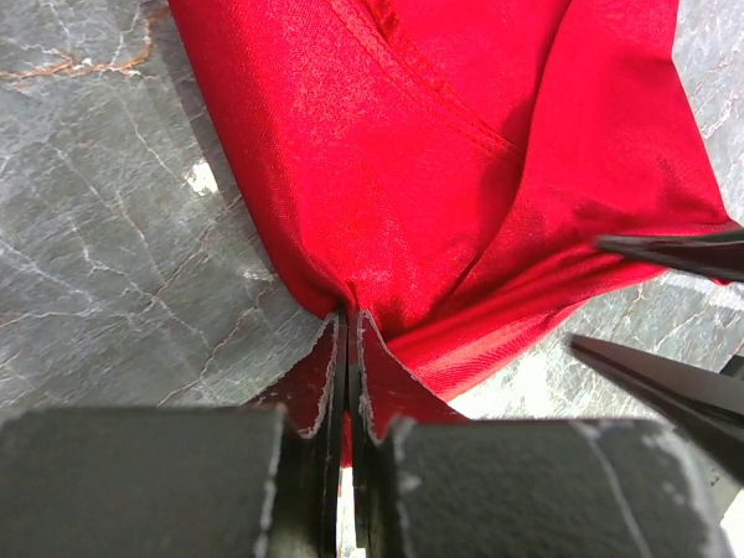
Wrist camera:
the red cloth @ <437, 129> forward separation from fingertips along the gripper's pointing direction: 6 centimetres
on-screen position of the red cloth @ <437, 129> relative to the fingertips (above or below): Above
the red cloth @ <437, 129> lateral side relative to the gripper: Right
